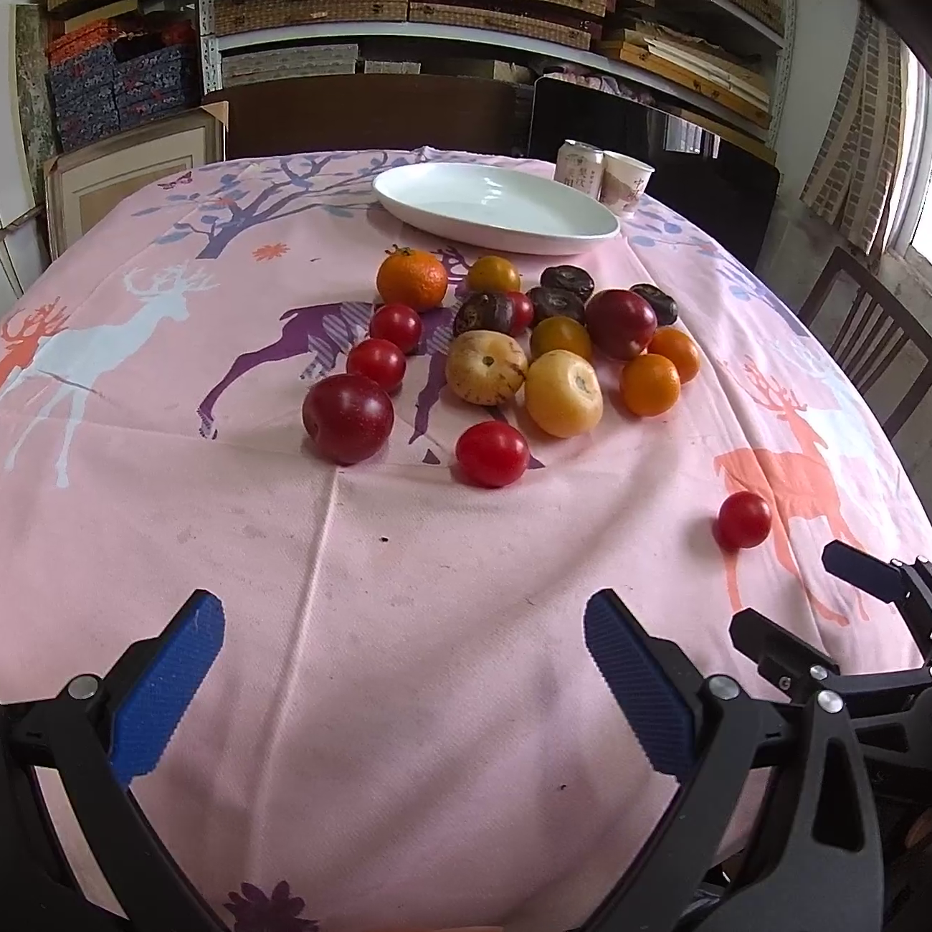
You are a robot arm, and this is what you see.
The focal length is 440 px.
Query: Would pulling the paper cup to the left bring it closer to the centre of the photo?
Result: Yes
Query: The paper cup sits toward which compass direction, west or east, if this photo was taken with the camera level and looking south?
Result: West
